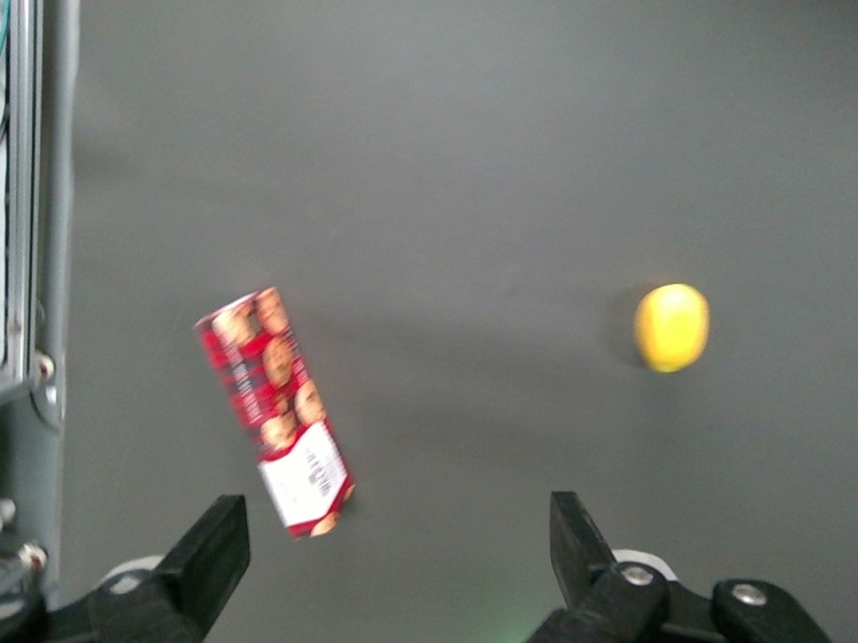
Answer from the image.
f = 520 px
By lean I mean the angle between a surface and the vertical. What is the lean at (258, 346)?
15 deg

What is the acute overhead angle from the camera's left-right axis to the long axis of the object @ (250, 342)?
72 deg

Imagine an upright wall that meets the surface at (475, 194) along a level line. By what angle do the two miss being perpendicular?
0 deg

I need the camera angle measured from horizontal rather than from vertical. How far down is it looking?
75 deg

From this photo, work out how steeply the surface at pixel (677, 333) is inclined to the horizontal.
27 deg

